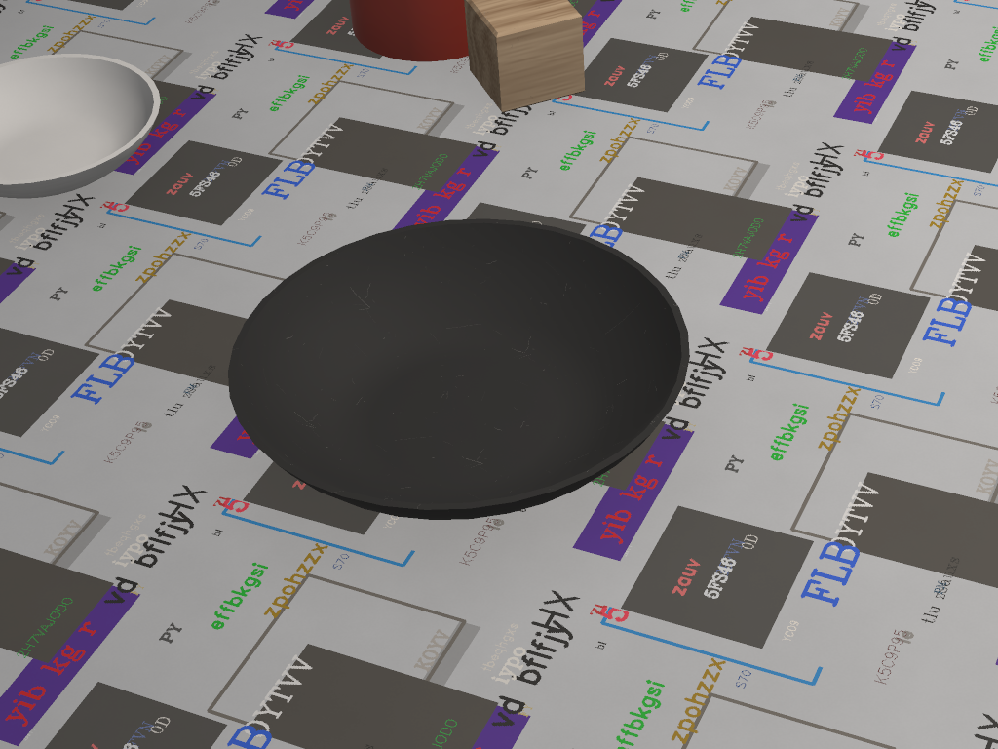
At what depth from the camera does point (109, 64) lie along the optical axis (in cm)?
96.6

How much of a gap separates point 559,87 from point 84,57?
23.0cm

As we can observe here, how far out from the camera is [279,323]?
79.1 cm

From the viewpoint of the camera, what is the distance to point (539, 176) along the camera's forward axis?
2.993 ft

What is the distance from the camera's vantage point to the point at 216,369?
2.684ft

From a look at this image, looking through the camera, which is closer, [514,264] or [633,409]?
[633,409]

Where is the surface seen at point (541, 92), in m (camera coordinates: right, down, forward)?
(0.020, -0.134, 0.956)

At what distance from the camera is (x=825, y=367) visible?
79.5 centimetres

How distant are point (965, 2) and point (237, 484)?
473mm

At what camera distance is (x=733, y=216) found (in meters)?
0.88

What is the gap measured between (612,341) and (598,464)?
9.9 centimetres

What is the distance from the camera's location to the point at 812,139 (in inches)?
36.27

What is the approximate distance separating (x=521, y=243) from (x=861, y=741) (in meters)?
0.27

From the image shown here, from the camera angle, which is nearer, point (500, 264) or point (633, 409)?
point (633, 409)

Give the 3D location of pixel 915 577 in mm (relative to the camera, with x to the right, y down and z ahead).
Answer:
(145, 71, 703)

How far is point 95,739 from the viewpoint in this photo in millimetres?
669

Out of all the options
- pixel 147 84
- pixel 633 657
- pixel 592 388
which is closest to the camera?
pixel 633 657

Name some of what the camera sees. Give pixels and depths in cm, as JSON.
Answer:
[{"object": "bowl", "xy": [459, 368], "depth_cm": 80.2}]
